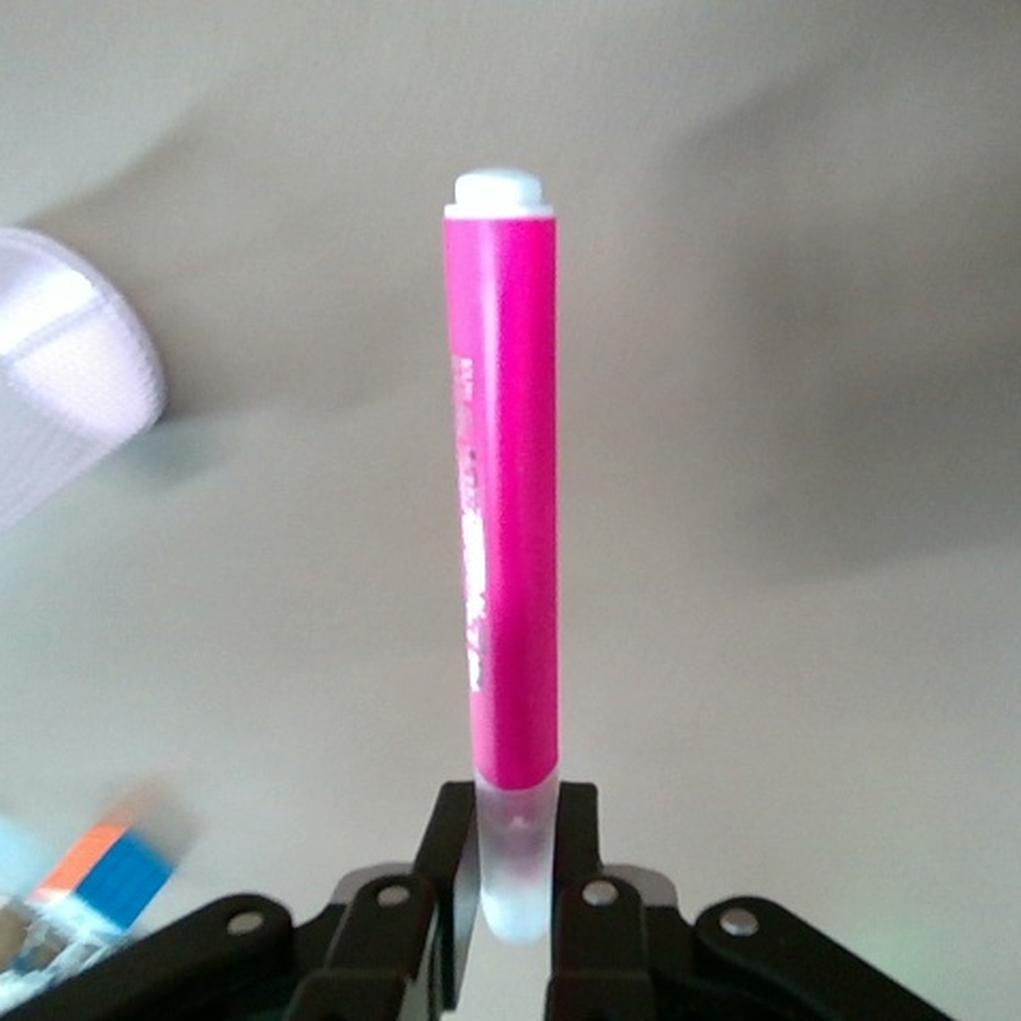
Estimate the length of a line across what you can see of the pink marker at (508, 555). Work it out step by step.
Actual size ≈ 1.4 cm
Edges: (462, 556), (555, 555)
Size in pixels = √((555 - 462)² + (556 - 555)²) = 93 px
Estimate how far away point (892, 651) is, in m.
0.248
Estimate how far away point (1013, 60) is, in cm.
14.9
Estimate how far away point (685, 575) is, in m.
0.260
